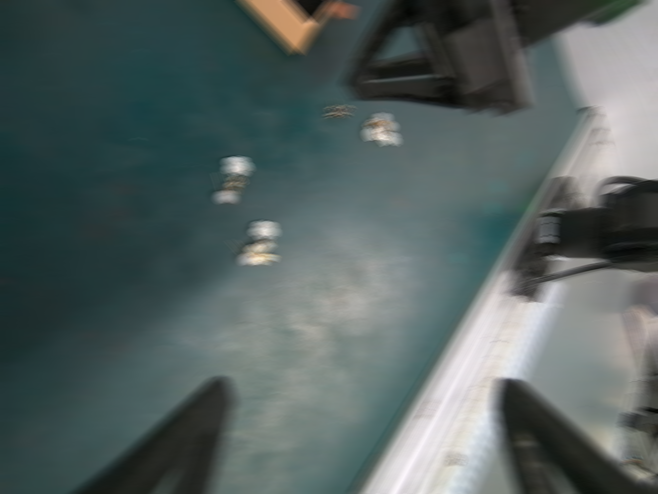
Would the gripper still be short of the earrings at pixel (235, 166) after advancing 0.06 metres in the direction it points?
yes
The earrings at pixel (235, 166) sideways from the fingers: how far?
0.086 metres to the left
